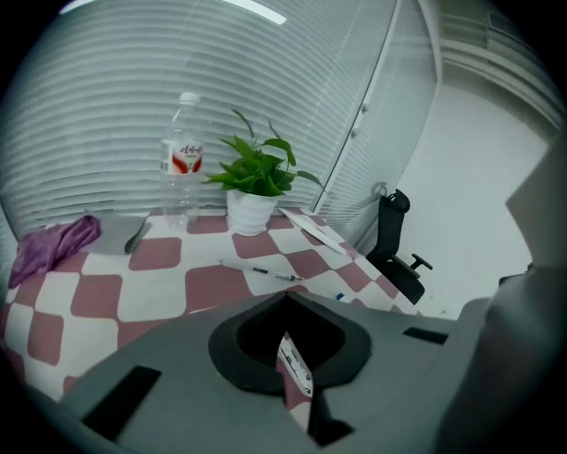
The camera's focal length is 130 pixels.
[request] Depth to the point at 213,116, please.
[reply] 21.2 centimeters
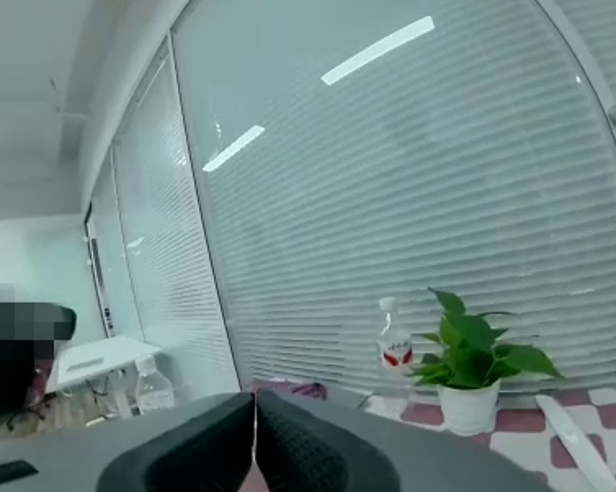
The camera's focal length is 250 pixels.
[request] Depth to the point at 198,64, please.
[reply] 84.6 centimeters
